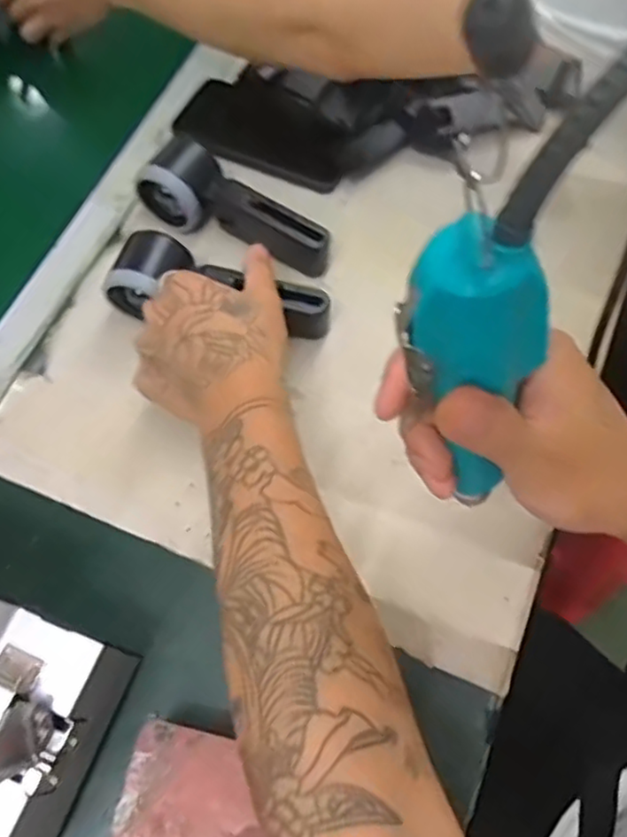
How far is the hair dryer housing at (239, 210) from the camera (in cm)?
53.8
